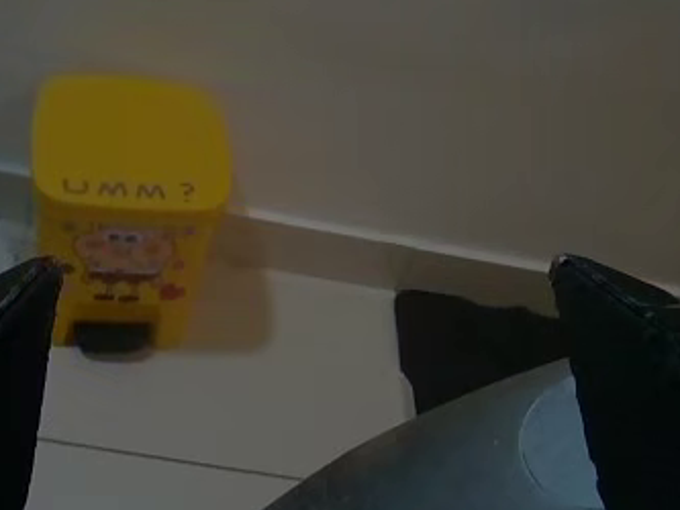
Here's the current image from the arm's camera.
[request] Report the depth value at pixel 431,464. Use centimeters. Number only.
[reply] 32.9
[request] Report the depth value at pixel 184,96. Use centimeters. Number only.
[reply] 98.2
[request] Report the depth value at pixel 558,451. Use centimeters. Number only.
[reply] 29.8
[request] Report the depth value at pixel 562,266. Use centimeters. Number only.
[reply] 11.6
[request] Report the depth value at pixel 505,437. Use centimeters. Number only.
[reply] 31.0
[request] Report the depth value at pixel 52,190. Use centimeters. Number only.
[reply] 84.9
